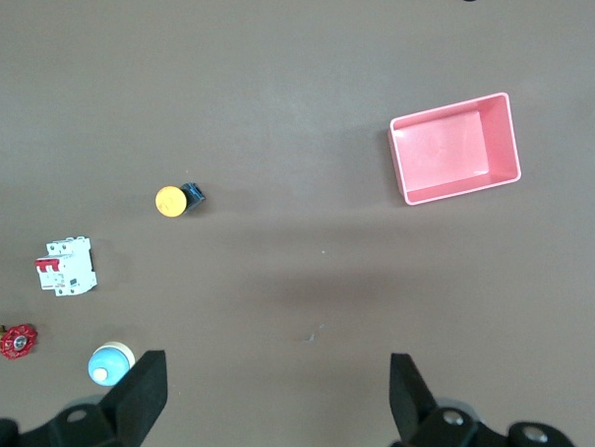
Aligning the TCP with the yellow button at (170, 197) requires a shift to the left.
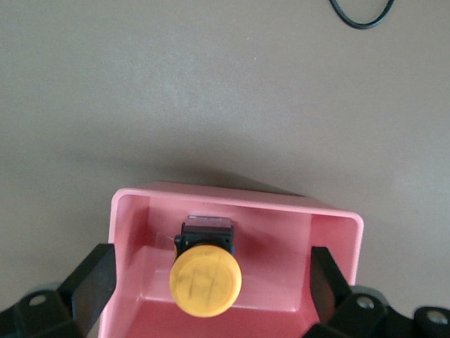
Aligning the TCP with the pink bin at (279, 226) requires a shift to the right.
